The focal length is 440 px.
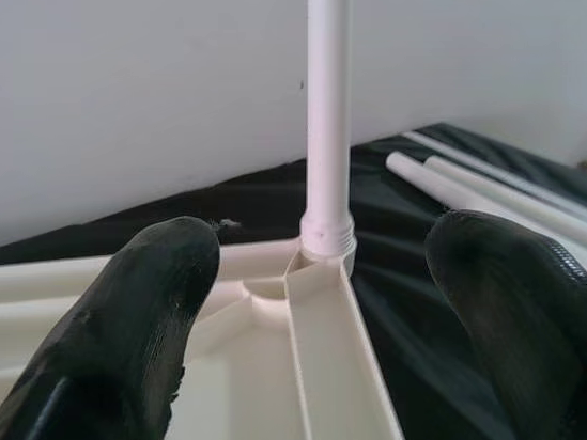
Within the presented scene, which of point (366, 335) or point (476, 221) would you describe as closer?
point (476, 221)

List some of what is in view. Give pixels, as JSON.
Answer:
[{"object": "installed leg", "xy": [328, 110]}]

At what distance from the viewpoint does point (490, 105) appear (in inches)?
31.99

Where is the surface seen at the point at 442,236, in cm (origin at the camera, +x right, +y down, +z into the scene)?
(3.2, 0.4, 9.5)

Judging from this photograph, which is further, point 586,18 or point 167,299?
point 586,18

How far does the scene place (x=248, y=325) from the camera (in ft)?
1.17

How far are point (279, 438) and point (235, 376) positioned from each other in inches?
2.30

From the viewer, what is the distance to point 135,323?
6.3cm

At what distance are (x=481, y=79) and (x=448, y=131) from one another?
118 mm

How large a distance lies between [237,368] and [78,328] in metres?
0.27

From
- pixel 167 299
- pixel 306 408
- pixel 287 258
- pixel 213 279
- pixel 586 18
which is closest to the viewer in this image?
pixel 167 299

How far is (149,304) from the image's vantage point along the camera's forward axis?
0.216 feet

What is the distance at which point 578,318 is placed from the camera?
0.06 m

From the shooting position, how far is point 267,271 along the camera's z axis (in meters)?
0.39

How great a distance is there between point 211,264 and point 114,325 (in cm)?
3.2

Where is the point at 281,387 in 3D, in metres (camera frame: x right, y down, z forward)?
(-0.008, 0.116, 0.302)

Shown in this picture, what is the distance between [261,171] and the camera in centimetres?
64.2

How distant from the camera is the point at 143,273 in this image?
7.0 centimetres
